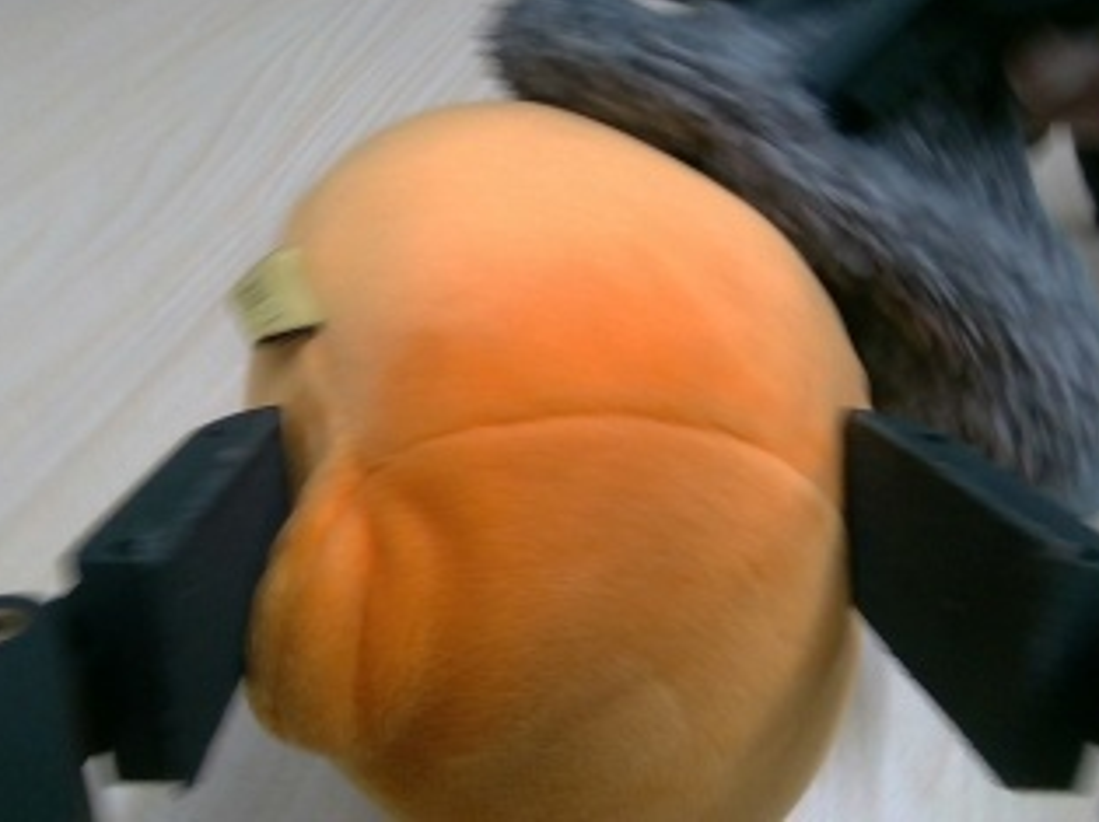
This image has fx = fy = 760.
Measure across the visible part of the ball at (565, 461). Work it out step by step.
Real span ≈ 6.4 cm
Edges: (295, 461), (838, 461)
Apparent span = 838 − 295 = 543 px
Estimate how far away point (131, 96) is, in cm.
35.2
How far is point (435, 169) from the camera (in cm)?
10.3
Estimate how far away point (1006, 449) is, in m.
0.122
